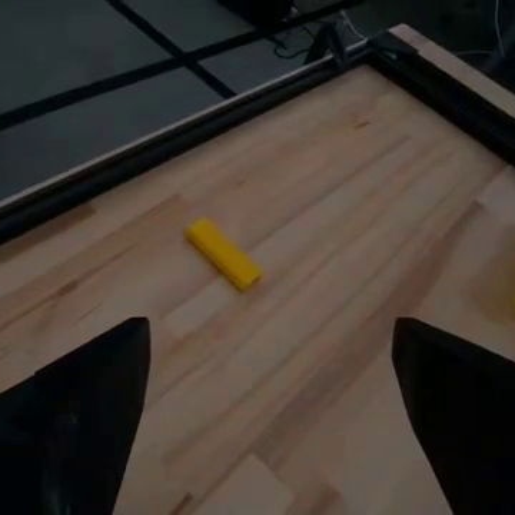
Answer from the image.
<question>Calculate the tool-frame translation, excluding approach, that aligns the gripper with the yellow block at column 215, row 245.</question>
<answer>Left: 26 millimetres, down: 71 millimetres.</answer>
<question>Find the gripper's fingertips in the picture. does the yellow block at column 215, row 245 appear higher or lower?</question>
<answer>Higher.</answer>
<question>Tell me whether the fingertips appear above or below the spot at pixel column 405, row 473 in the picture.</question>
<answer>Above.</answer>
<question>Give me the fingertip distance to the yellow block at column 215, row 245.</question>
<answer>Approximately 303 millimetres.</answer>
